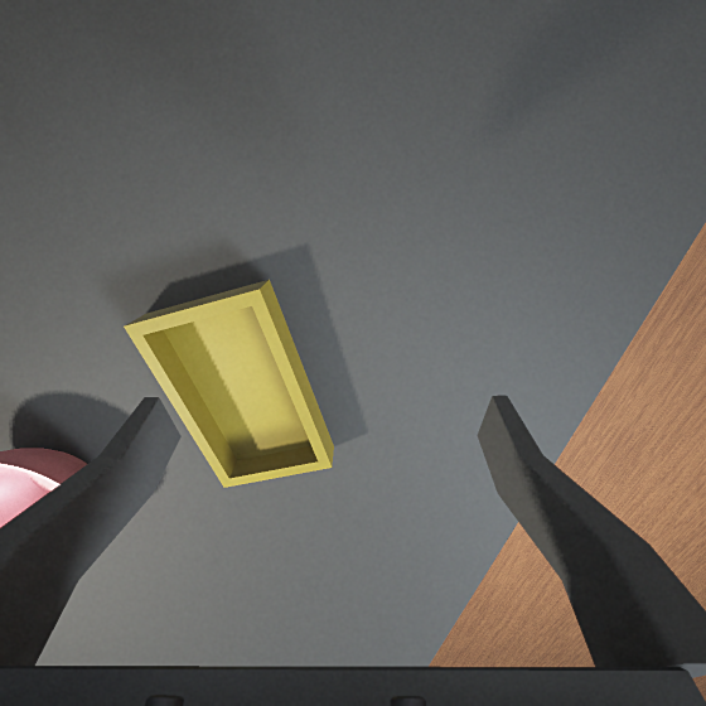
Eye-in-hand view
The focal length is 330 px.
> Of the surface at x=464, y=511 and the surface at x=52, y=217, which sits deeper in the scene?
surface at x=464, y=511
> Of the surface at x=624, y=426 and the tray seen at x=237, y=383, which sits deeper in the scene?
surface at x=624, y=426
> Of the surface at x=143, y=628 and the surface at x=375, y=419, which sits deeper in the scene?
surface at x=143, y=628
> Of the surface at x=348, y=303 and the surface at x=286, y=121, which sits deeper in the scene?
surface at x=348, y=303
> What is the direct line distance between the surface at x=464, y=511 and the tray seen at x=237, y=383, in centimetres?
20.8
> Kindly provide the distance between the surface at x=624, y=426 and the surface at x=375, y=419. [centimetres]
153.9
